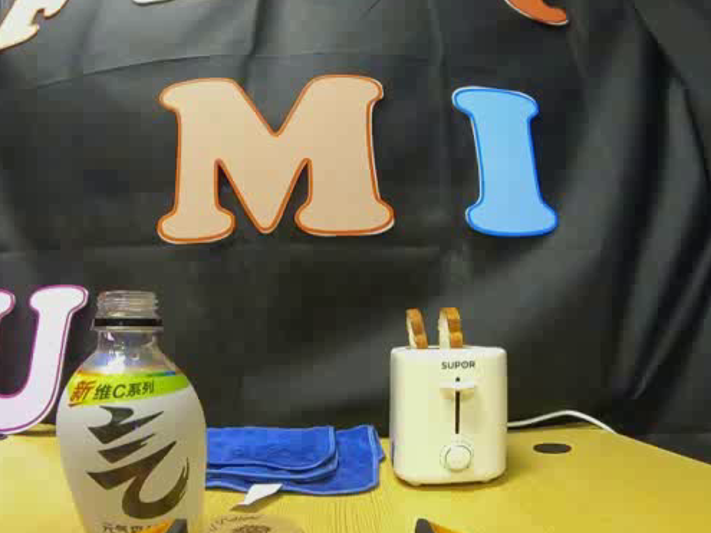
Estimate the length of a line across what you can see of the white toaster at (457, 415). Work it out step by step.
Real span ~ 12.9 cm
Opposite edges: (389, 415), (506, 415)
Span in the image = 506 - 389 = 117 px
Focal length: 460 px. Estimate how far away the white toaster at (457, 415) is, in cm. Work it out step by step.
Depth = focal length * real span / span in the image = 460 * 12.9 / 117 = 50.7 cm
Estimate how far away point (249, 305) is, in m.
0.754
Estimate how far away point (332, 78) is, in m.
0.711
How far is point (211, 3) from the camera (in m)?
0.721
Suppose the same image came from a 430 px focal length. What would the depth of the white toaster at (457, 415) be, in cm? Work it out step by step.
Depth = focal length * real span / span in the image = 430 * 12.9 / 117 = 47.4 cm
